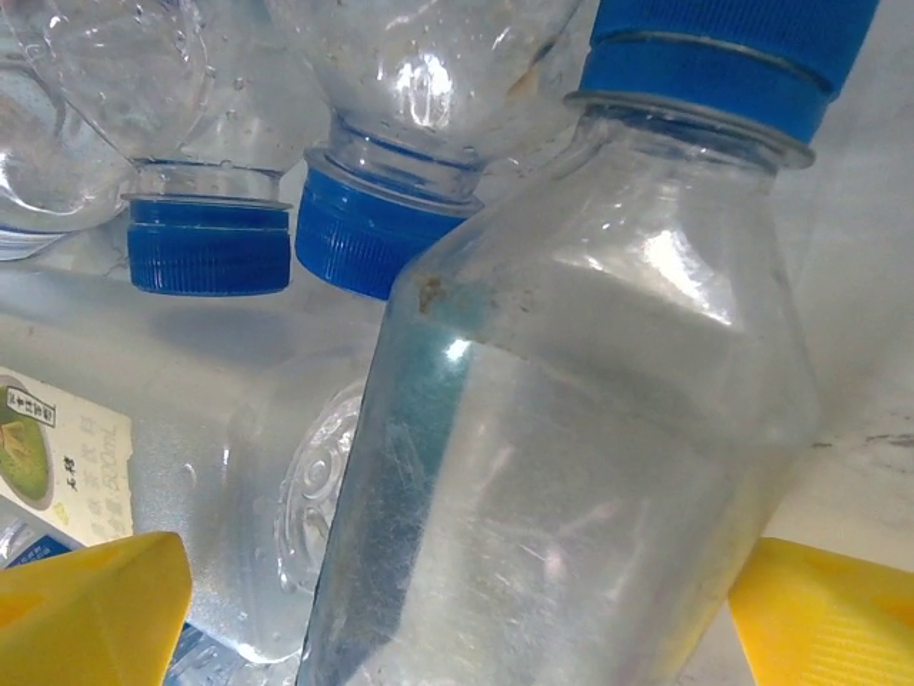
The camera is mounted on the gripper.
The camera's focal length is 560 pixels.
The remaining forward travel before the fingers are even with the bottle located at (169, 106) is 4.5 cm.
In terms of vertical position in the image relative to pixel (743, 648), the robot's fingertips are further up.
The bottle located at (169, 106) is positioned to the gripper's left.
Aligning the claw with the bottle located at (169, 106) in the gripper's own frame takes 5.6 cm left and 6.9 cm up.
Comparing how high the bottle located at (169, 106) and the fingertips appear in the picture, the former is higher.
